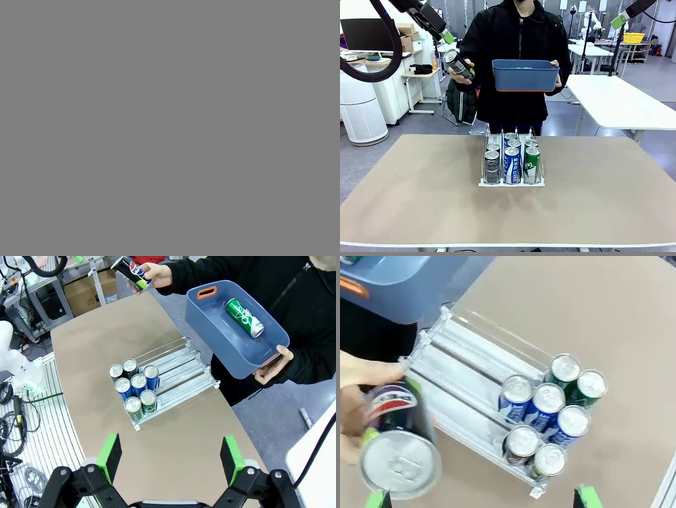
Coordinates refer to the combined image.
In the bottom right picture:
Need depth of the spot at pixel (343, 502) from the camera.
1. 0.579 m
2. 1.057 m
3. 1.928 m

1

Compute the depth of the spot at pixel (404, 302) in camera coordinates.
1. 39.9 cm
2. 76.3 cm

1

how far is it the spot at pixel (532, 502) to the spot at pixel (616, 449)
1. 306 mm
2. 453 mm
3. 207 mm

3

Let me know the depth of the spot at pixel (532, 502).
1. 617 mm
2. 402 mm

1

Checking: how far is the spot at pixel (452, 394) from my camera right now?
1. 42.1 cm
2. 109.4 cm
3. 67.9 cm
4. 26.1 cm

3

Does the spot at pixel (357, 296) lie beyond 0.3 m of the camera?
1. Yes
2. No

1

